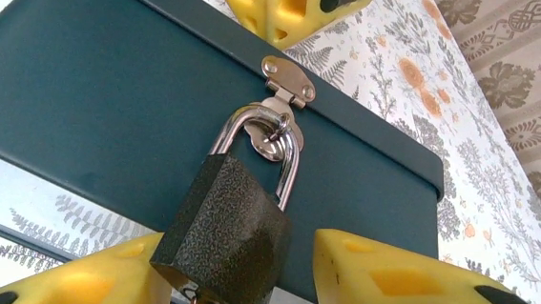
- If the picture were flipped upside down, would the padlock at (227,231) be below the small metal hasp at (289,80)? Format: JSON
- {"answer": "no"}
- Would nudging the camera leftward bring the box at (122,88) closer to the middle of the view? Format: JSON
- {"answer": "yes"}
